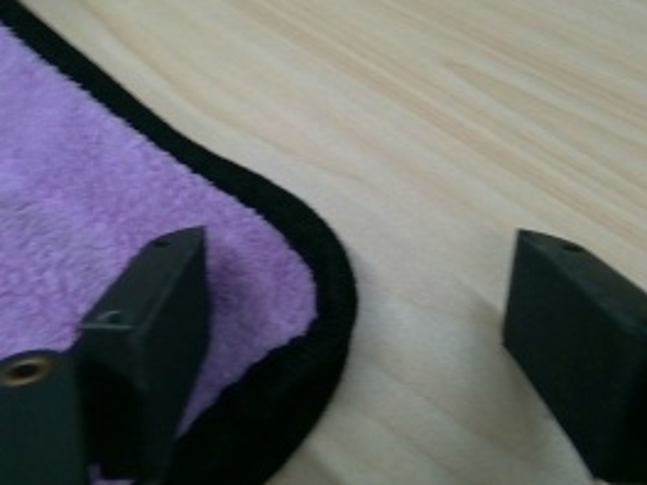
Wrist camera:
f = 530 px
camera range to the point at x=366, y=72 - 14.8 centimeters
camera range to the point at x=23, y=302 - 10.4 centimeters
camera range to the point at x=37, y=216 - 11.6 centimeters
camera range to the point at x=295, y=224 - 11.9 centimeters
